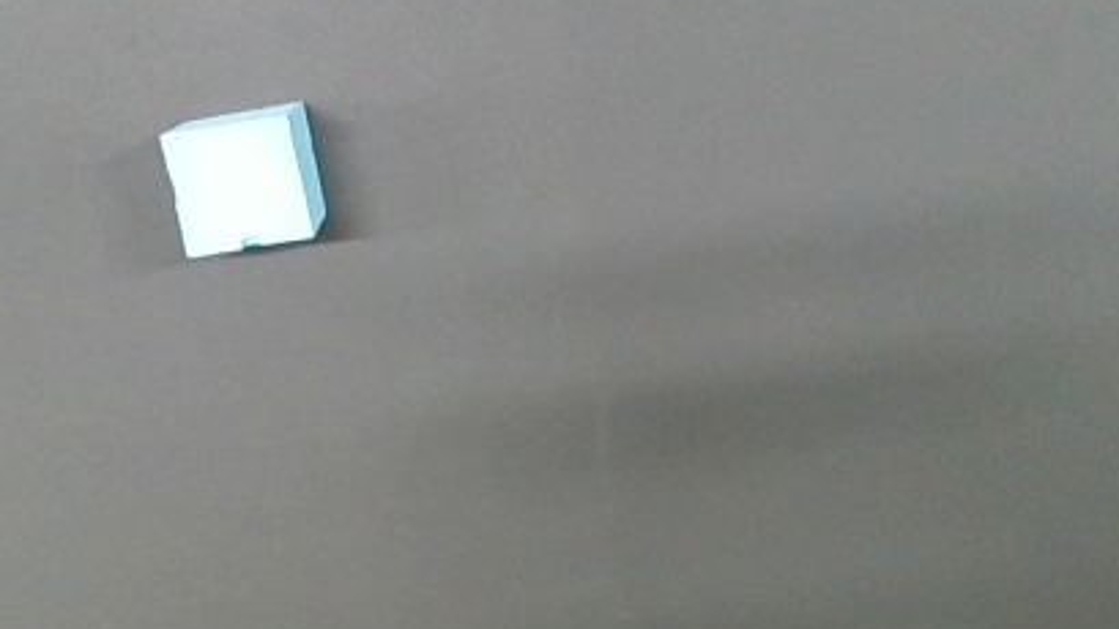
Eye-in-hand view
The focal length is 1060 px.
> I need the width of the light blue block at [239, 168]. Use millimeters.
approximately 65 mm
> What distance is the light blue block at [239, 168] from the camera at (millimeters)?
approximately 490 mm
